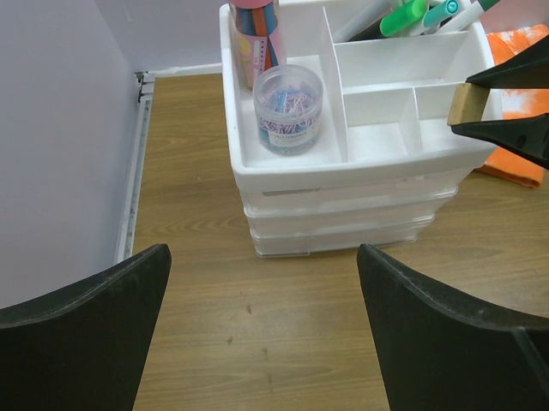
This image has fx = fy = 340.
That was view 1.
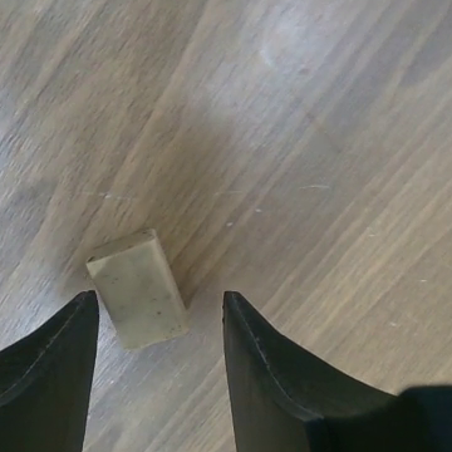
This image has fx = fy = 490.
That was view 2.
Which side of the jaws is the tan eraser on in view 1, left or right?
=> right
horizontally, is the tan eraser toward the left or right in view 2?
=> left
